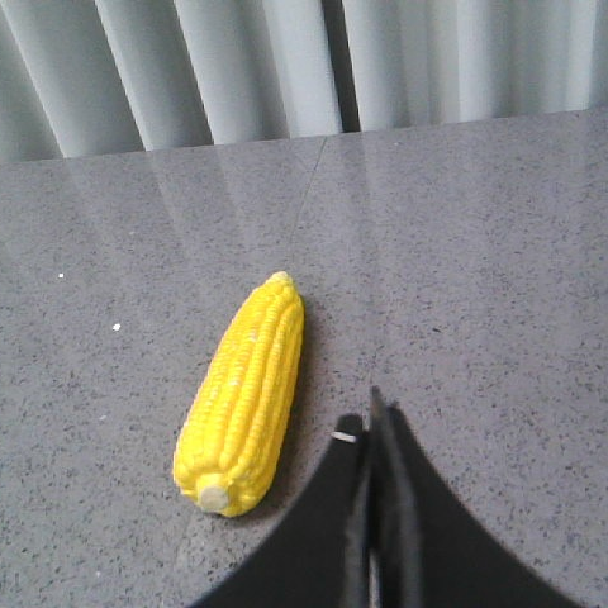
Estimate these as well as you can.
On which side, left or right, of the fingers is the corn?
Answer:
left
How far forward must the end effector still travel before its fingertips draw level with the corn? In centimeters, please. Number only.
Answer:
15
